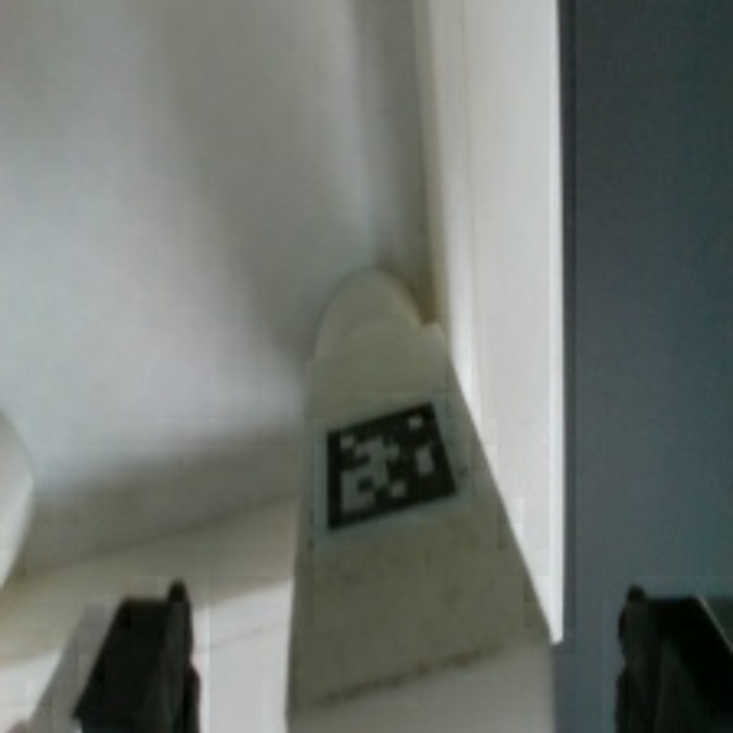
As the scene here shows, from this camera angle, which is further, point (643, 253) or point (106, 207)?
point (643, 253)

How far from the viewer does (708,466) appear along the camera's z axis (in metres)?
0.171

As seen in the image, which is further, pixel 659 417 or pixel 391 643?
pixel 659 417

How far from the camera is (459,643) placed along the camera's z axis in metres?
0.062

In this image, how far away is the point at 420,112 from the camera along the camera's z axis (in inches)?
5.35

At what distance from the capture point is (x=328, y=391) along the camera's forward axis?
0.352 feet

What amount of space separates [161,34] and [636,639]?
124mm

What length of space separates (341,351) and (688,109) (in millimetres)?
108

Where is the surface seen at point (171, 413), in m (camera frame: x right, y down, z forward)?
(-0.056, 0.008, 0.146)

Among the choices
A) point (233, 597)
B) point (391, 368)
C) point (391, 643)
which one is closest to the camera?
point (391, 643)

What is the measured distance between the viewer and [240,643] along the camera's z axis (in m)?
0.134

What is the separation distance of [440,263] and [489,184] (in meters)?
0.018

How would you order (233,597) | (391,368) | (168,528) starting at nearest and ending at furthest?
(391,368), (233,597), (168,528)

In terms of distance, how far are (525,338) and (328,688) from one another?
78 millimetres

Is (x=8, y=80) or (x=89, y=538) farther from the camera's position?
(x=89, y=538)

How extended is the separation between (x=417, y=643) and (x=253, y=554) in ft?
0.284

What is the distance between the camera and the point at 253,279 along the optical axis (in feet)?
0.461

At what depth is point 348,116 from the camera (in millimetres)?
134

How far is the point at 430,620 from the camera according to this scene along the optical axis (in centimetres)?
6.5

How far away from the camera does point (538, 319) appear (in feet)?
0.402

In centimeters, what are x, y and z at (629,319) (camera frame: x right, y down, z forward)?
(7.8, -0.7, 15.8)

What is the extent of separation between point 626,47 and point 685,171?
0.094 feet

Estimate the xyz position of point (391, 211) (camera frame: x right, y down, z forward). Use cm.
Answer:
(0.5, -2.3, 14.0)
